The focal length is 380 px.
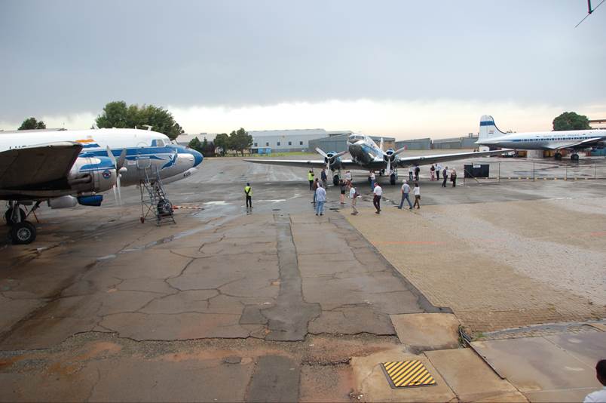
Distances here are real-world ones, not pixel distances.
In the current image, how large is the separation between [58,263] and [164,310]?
19.1ft

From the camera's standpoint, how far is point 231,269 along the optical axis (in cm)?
1008

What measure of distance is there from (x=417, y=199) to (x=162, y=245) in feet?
40.1

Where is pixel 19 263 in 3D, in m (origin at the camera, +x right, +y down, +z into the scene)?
(-8.61, 1.86, 11.50)

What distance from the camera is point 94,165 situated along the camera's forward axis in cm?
1375

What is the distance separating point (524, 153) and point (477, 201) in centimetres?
5509

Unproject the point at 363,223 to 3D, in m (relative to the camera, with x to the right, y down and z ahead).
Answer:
(2.53, 0.93, 15.82)

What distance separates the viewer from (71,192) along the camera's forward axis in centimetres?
1373

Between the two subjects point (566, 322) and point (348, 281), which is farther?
point (348, 281)

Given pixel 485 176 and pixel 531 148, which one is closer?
pixel 485 176

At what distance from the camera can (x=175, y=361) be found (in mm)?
5684

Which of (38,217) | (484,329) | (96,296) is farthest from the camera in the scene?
(38,217)

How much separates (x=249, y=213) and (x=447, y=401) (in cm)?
1530

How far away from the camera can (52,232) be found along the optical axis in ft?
52.9

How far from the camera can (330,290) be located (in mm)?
8438

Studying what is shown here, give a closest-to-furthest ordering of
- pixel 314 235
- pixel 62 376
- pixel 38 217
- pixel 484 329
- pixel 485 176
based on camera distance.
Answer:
pixel 62 376 → pixel 484 329 → pixel 314 235 → pixel 38 217 → pixel 485 176

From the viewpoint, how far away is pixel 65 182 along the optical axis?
1326 cm

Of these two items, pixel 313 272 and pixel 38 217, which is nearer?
pixel 313 272

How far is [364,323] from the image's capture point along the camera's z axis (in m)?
6.80

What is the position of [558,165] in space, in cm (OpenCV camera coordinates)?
(3192, -447, 4728)

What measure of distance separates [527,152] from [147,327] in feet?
269

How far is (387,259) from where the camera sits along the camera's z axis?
1069 centimetres

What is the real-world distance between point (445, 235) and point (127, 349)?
35.5 ft
